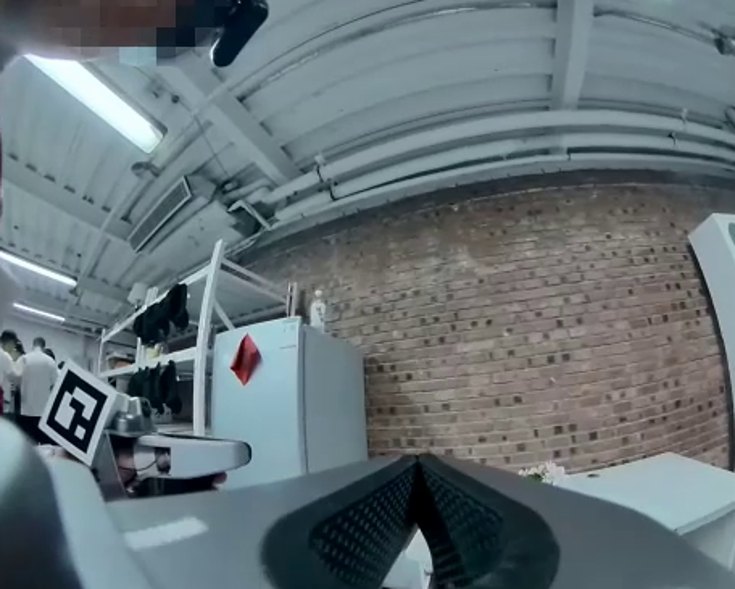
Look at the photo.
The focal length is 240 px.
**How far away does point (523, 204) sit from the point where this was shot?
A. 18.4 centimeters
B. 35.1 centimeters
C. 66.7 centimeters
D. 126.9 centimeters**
D

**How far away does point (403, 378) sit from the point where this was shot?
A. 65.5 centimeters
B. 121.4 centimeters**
B

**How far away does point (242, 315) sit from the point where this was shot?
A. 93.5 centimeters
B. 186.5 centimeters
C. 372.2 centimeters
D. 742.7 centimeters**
B

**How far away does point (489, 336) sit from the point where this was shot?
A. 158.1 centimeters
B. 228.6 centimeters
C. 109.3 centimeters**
C

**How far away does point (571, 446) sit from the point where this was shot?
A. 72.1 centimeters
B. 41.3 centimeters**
A

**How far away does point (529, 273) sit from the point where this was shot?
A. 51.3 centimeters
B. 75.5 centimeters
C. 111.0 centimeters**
C

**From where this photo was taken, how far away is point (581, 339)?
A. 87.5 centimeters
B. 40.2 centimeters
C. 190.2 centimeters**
A

